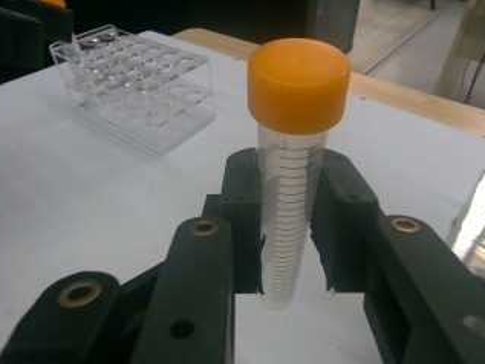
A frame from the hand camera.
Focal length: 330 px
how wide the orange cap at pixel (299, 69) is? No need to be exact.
2 centimeters
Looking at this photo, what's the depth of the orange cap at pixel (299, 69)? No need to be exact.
6 centimeters
